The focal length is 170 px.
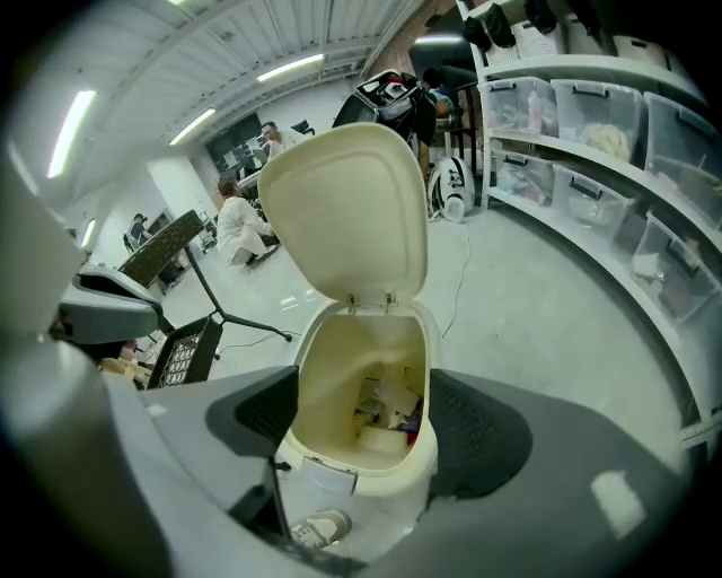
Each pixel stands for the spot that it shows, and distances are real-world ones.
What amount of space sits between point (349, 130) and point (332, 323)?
275 mm

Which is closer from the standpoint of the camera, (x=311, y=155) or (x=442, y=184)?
(x=311, y=155)

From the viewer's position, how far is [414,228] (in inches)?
6.91

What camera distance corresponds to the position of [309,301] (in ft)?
3.03

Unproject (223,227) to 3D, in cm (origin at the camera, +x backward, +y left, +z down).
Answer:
(-118.7, 122.3, -52.1)

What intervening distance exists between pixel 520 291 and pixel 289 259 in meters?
1.55

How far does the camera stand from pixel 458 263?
2.680 feet

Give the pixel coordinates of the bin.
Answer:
[359,473]

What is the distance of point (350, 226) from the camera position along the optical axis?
0.19 metres

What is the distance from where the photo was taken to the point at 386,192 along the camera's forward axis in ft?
0.50

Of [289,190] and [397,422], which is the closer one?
[289,190]

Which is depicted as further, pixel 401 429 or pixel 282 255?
pixel 282 255

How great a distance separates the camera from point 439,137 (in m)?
1.77

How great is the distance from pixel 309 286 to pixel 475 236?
108.3 centimetres

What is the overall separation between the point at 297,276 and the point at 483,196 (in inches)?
60.92

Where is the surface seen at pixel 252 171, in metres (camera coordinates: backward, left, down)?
(-1.725, 1.466, -1.519)

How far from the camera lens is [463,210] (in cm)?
100.1

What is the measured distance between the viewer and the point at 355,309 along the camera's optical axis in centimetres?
29.4
